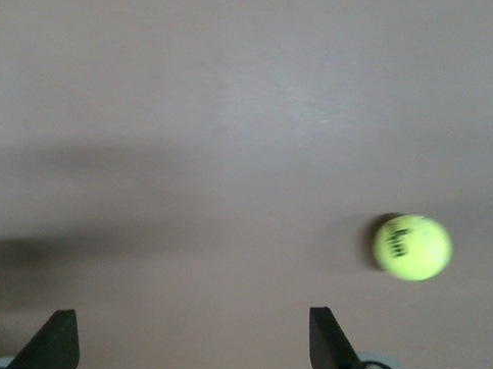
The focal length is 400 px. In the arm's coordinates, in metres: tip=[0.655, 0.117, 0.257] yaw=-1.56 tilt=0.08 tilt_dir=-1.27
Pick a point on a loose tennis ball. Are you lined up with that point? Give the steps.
Loose tennis ball: at (411, 247)
Going straight down, the gripper lands at: (189, 205)
Gap right in the picture ≈ 0.217 m
Gap up in the picture ≈ -0.038 m
Picture right, in the arm's axes = (cos(yaw), sin(yaw)) = (cos(-1.56), sin(-1.56)) = (0.011, -1.000)
Picture up, in the arm's axes = (-sin(yaw), cos(yaw)) = (1.000, 0.011)
Move = gap right × picture right + gap up × picture up = 0.217 × (0.011, -1.000) + (-0.038) × (1.000, 0.011) = (-0.036, -0.217) m
New position = tip + move = (0.655, 0.117) + (-0.036, -0.217) = (0.619, -0.100) m
Length of the move = √((-0.036)² + (-0.217)²) = 0.220 m
Lined up (within 0.02 m)? 0.220 ≥ 0.02, so no
